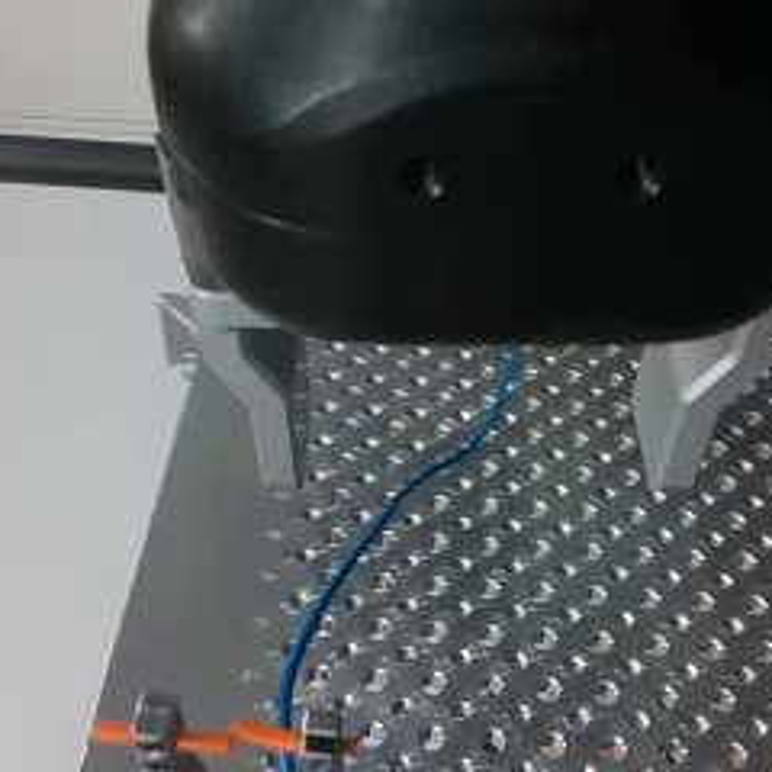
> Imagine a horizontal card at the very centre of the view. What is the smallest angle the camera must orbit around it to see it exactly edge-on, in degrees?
44 deg
